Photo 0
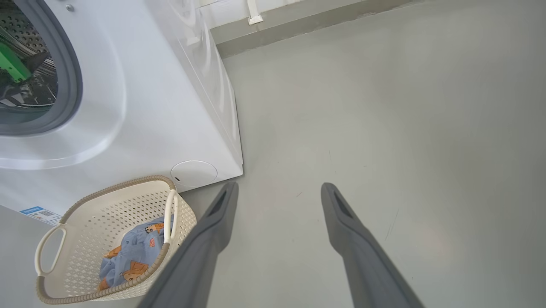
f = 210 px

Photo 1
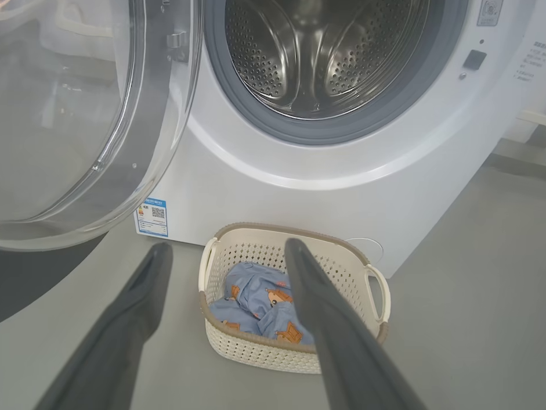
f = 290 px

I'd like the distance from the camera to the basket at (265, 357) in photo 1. 39.9 cm.
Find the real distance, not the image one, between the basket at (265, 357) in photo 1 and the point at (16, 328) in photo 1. They're about 39.9 cm apart.
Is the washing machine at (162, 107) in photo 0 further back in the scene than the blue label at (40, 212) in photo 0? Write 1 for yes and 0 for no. 0
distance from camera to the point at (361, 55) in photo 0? About 76.4 cm from the camera.
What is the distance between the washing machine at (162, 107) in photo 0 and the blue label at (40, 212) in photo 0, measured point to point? Best guess: 47.9 cm.
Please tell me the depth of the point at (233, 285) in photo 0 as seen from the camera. Somewhere near 39.9 cm.
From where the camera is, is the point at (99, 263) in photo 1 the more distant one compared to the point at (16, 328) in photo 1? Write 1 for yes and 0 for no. 1
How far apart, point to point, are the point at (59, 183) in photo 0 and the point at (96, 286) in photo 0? About 23.2 cm, straight-line.
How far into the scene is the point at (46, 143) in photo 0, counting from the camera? The depth is 37.3 cm.
